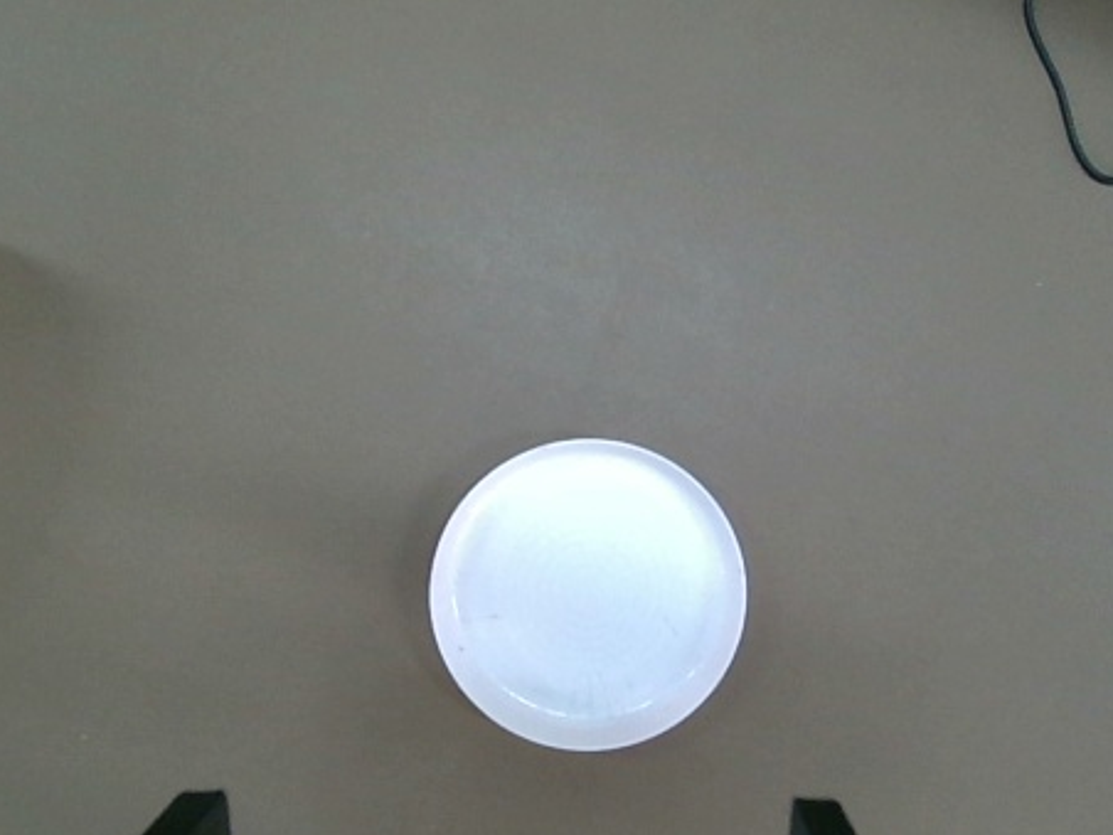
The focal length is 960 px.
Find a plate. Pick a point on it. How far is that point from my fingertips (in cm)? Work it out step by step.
Where the fingertips would meet: pixel (519, 821), depth ≈ 16.4 cm
Plate: pixel (589, 570), depth ≈ 56.7 cm
Forward = object depth - fingertip depth = 56.7 - 16.4 = 40.3 cm
Right of the fingertips ≈ 1.5 cm
Down from the fingertips ≈ -0.3 cm
Distance = √(forward² + right² + down²) = √(40.3² + 1.5² + (-0.3)²) = 40.3 cm
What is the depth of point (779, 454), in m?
0.569
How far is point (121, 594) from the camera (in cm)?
57.3
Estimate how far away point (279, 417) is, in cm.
56.5
